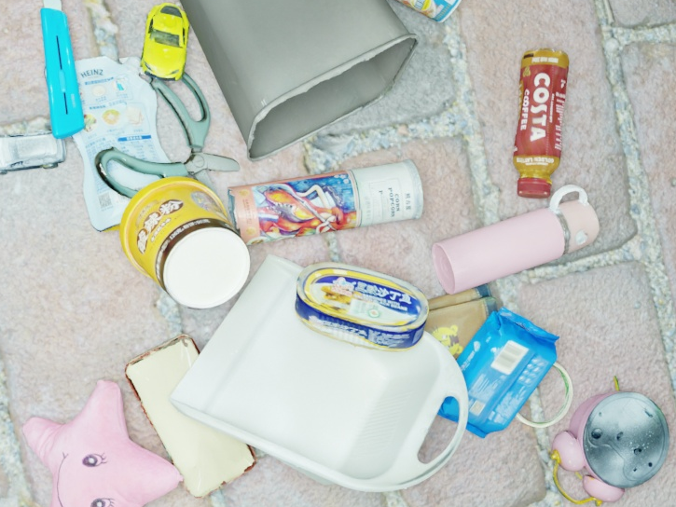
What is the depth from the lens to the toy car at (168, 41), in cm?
94.0
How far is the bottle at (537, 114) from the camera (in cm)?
104.0
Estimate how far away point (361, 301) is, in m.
0.909
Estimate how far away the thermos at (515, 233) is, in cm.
102.3
